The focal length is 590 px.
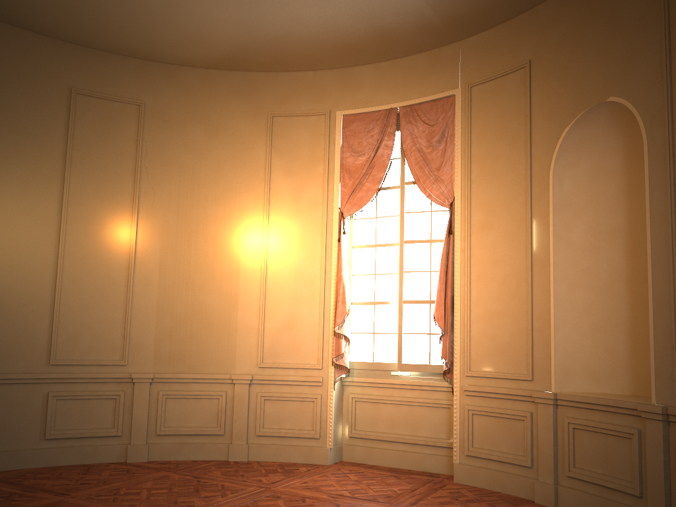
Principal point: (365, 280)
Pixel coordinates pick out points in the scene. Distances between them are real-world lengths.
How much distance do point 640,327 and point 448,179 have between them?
7.38 ft

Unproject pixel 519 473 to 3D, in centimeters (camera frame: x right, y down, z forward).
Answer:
(130, 162, 494)

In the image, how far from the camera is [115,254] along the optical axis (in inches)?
239

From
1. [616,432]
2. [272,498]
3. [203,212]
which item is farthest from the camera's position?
[203,212]

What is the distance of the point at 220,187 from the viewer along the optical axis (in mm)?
6430

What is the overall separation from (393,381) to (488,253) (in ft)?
5.47

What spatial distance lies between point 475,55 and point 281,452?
444 cm

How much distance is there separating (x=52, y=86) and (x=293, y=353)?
12.0 feet

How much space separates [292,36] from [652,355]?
4385mm

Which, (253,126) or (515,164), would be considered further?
(253,126)

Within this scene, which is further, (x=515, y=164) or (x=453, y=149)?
(x=453, y=149)

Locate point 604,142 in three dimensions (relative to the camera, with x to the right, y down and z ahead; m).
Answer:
(1.98, -1.14, 4.85)

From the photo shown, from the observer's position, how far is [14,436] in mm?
5504

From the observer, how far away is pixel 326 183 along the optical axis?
6331 mm

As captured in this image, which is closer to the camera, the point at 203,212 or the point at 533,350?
the point at 533,350

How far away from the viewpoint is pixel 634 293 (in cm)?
466

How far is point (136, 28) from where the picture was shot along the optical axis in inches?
226

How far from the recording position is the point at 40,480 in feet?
16.6

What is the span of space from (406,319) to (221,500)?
8.07 ft

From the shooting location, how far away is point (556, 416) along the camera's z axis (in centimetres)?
469

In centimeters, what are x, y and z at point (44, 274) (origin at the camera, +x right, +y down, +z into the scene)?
(-315, -5, 575)

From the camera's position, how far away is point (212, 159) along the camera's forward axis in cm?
645

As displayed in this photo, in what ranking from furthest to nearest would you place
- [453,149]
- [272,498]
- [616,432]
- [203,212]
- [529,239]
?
[203,212] > [453,149] > [529,239] > [272,498] > [616,432]
